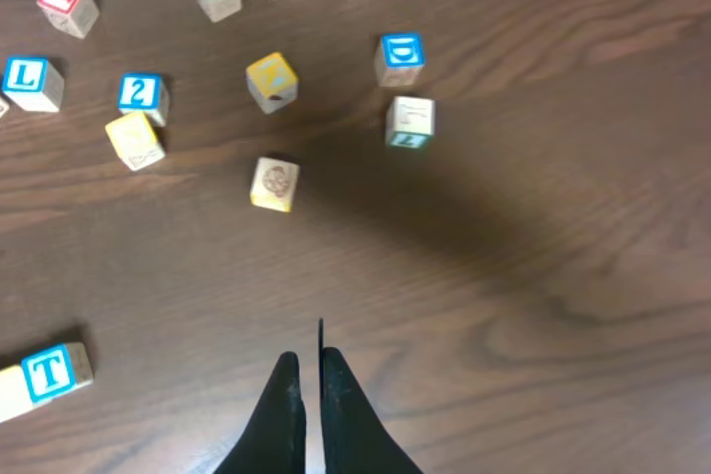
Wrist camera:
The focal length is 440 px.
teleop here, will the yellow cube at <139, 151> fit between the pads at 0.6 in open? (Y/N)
N

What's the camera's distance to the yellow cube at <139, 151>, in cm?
32.2

